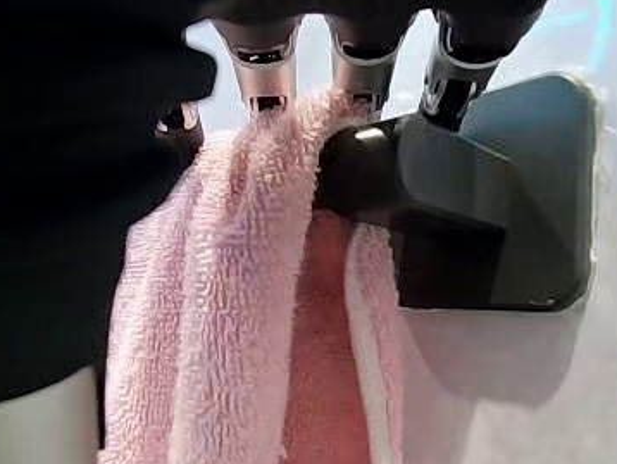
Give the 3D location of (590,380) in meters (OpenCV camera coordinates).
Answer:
(0.108, 0.057, 0.203)

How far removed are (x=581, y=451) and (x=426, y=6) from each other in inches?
7.05

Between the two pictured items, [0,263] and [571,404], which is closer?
[0,263]

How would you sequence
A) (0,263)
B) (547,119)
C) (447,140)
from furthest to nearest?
(547,119) → (447,140) → (0,263)

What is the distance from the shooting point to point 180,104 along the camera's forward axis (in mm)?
68

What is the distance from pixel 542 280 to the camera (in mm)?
210

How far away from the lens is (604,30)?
234 millimetres

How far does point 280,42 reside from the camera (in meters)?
0.149

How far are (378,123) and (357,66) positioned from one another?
0.018 meters

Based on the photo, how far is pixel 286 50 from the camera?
0.154 metres

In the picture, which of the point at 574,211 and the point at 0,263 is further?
the point at 574,211

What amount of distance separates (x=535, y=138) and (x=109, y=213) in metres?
0.210

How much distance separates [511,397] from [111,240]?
205 millimetres

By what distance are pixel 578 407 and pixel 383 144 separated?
0.430 ft

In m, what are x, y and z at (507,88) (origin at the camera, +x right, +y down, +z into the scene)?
(0.087, -0.062, 0.248)

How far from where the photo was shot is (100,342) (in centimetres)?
6.4

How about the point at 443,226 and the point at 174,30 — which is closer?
the point at 174,30

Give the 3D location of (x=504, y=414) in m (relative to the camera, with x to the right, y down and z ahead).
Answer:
(0.082, 0.077, 0.221)

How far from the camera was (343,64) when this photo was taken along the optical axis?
6.46 inches

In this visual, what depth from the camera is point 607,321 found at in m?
0.204

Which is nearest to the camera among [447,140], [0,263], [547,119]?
[0,263]

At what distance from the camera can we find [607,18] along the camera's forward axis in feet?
0.767

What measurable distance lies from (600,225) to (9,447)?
0.706 ft
